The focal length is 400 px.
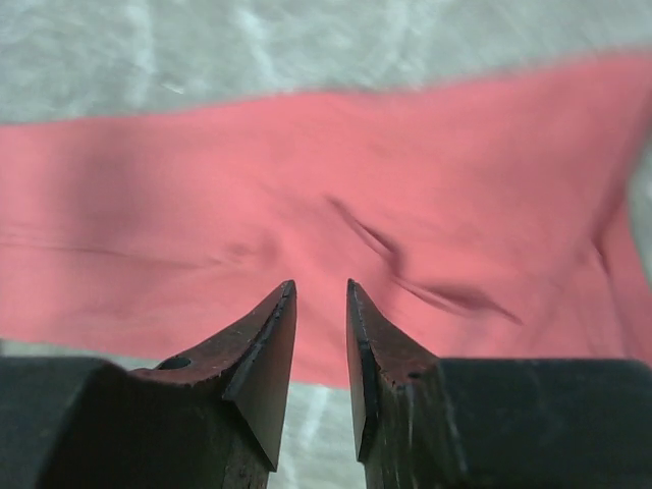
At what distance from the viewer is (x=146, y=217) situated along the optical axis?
38.4cm

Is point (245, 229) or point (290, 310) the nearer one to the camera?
point (290, 310)

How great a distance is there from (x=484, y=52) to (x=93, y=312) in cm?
43.2

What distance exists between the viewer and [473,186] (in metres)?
0.266

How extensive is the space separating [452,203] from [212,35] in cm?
25.2

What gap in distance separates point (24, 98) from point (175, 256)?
0.283 meters

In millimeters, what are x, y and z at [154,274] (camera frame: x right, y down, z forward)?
(-172, 31, 381)

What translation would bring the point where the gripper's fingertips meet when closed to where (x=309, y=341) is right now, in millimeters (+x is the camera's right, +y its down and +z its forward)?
(-15, 61, 169)

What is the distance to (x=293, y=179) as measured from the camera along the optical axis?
0.318m

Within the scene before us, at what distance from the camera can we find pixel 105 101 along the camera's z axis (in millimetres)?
400

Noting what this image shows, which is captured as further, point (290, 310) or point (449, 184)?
point (449, 184)

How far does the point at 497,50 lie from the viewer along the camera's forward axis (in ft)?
0.841

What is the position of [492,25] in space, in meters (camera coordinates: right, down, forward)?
(0.103, -0.140, 0.257)

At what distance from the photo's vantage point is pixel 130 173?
0.389 m

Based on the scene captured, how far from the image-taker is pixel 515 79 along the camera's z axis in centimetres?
25.3

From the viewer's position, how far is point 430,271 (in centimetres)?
27.9

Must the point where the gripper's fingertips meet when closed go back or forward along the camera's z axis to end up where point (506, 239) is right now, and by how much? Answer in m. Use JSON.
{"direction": "forward", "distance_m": 0.110}

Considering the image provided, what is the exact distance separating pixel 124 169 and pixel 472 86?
32.6 centimetres

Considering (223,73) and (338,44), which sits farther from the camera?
(223,73)

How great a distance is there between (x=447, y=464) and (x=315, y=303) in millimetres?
287

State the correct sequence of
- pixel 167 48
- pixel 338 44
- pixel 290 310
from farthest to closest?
1. pixel 167 48
2. pixel 338 44
3. pixel 290 310

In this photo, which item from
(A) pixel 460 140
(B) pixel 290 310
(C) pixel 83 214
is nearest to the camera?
(B) pixel 290 310

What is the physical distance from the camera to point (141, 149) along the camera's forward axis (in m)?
0.383

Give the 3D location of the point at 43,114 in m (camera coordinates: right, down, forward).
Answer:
(-0.324, -0.142, 0.440)

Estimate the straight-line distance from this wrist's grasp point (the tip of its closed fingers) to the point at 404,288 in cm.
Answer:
14.9

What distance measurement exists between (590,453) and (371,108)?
0.937 ft

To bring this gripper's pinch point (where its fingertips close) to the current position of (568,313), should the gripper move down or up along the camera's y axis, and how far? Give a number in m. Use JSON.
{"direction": "down", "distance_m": 0.026}
